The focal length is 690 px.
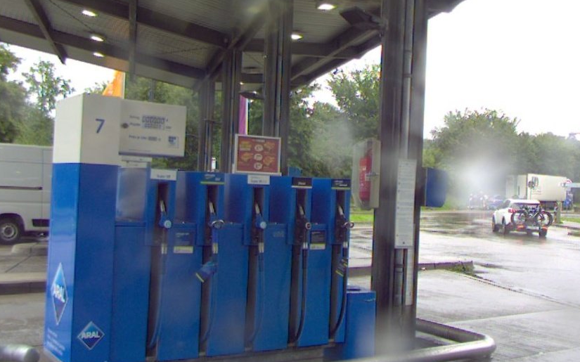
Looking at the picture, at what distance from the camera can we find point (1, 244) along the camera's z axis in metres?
15.8

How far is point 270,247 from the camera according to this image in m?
5.41

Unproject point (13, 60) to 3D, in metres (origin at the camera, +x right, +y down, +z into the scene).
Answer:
(-17.89, -7.50, 44.44)

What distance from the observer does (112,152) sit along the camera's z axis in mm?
4625

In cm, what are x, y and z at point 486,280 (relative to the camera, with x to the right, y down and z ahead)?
(317, 154, 1125)

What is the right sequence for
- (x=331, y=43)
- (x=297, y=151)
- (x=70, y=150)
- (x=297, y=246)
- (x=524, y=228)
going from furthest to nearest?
(x=297, y=151)
(x=524, y=228)
(x=331, y=43)
(x=297, y=246)
(x=70, y=150)

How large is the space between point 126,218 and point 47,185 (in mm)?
598

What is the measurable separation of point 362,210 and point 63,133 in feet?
8.95

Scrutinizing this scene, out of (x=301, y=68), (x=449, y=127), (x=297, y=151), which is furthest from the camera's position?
(x=449, y=127)

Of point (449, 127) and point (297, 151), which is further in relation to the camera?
point (449, 127)

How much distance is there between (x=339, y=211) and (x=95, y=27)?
16013 mm

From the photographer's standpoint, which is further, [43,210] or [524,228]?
[524,228]

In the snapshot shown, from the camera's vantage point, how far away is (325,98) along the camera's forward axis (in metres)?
66.0

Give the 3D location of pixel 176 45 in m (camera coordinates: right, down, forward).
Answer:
(-3.42, -3.91, 20.76)

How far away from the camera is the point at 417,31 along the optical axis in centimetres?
665

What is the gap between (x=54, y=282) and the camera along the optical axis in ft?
15.4

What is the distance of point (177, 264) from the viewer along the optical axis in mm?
4984

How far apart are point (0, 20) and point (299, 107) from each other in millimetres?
36384

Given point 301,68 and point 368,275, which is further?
point 301,68

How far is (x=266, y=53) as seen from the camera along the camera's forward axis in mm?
12135

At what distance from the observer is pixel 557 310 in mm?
8537

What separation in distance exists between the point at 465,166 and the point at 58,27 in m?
63.2

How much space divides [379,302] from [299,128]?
47.4 m
